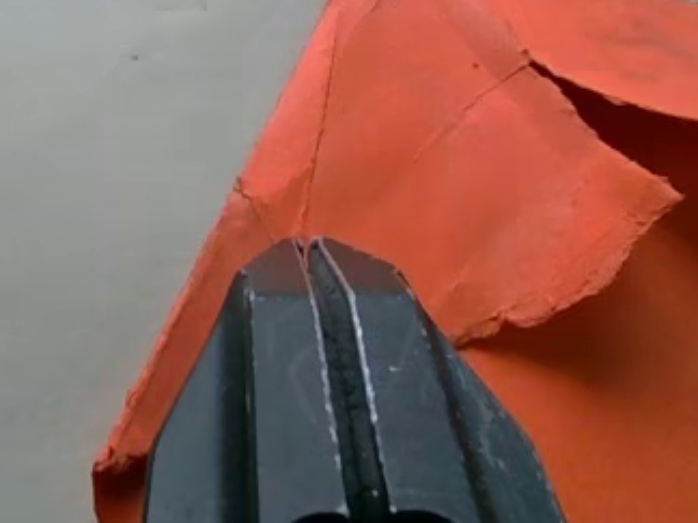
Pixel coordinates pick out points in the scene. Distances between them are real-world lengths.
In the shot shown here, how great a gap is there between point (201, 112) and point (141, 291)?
3.1 cm

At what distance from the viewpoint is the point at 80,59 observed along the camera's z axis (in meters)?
0.12

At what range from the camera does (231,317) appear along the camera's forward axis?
0.252 feet

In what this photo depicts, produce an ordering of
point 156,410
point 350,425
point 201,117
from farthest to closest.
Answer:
point 201,117, point 156,410, point 350,425

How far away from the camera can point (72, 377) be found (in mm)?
95

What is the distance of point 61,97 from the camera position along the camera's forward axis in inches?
4.56

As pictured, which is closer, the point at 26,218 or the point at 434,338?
the point at 434,338

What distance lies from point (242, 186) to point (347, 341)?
0.05 m

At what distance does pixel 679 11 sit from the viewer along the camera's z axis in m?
0.15

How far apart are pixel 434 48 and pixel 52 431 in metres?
0.08

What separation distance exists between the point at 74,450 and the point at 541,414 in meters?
0.05

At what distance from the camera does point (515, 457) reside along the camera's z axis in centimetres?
6.8

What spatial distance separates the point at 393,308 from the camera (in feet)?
0.24

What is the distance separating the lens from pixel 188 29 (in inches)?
5.03

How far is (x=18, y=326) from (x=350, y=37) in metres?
0.07

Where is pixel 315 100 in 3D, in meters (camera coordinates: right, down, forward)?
(-0.005, -0.023, 0.121)

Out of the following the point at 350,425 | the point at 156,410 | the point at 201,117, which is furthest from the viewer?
the point at 201,117

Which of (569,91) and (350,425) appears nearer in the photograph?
(350,425)

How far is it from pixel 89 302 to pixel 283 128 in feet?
0.12

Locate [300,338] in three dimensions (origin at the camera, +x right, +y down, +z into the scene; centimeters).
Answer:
(-0.4, 0.6, 7.0)

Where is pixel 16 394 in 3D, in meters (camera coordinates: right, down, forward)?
(-0.038, 0.015, 0.093)

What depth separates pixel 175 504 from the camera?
6.0cm

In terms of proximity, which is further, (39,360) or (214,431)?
(39,360)
